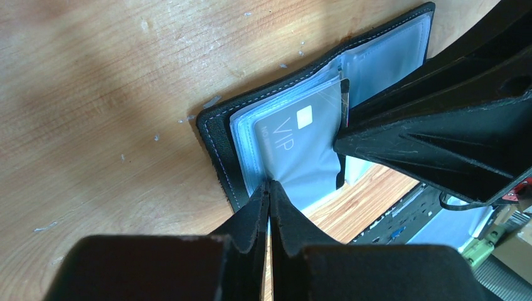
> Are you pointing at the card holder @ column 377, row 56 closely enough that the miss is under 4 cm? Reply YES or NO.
NO
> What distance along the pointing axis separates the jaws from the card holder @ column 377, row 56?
5 cm
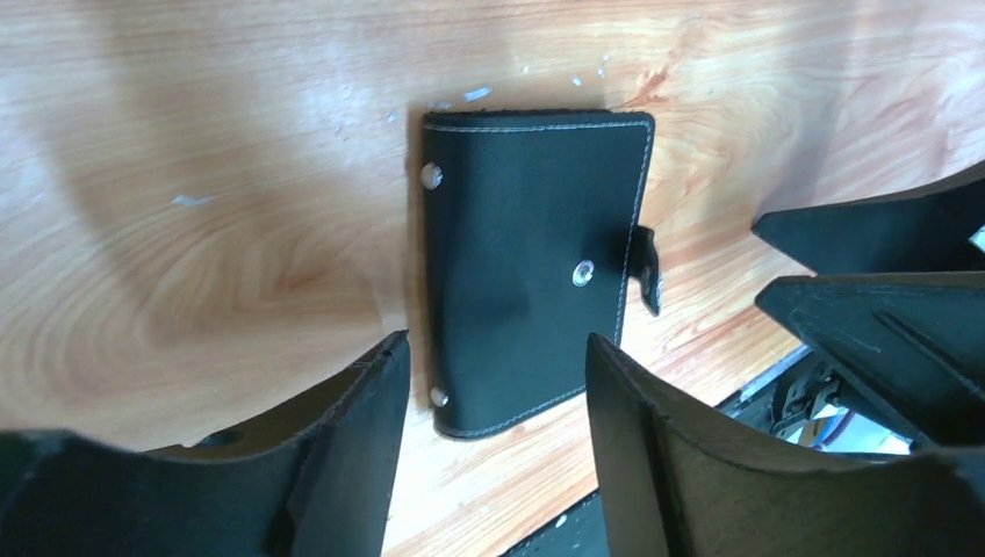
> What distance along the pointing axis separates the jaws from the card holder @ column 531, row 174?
3 cm
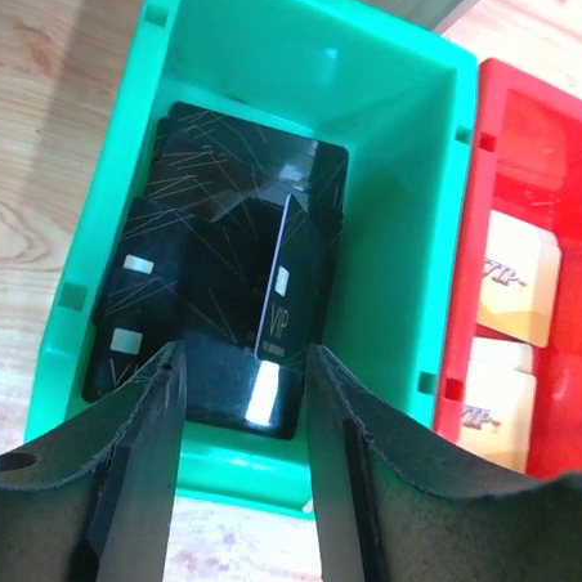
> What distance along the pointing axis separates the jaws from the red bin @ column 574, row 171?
12 cm
